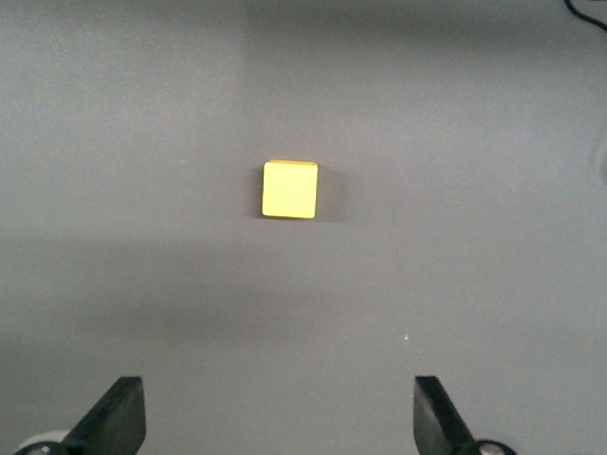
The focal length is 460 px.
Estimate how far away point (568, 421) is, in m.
0.531
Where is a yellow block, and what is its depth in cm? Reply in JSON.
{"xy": [290, 181], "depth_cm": 44.0}
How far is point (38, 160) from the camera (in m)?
0.486
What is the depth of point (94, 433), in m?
0.117
